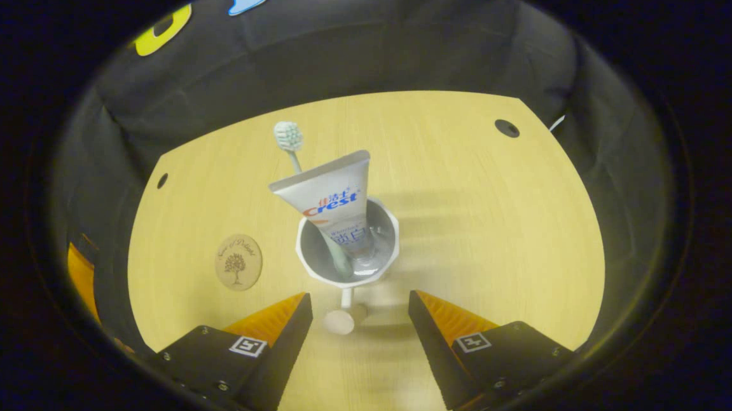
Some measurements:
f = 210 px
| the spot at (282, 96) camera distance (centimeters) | 42.0 |
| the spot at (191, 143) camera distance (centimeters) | 40.1 |
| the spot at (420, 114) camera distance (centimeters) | 33.0 |
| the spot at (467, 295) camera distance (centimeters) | 19.3 |
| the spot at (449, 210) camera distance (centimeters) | 24.3 |
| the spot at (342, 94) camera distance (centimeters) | 43.4 |
